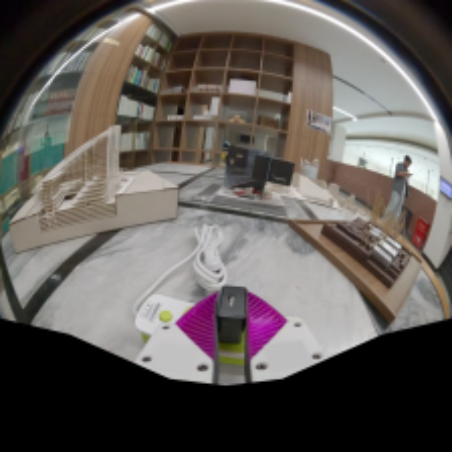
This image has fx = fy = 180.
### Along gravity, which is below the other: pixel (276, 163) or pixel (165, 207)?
Pixel (165, 207)

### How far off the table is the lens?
20 cm

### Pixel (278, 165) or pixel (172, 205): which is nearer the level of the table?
Pixel (172, 205)

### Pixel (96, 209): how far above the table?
6 cm

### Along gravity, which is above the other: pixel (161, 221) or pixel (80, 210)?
Pixel (80, 210)

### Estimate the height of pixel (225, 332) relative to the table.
6 cm

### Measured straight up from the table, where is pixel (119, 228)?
0 cm

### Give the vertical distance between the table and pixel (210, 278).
3 cm

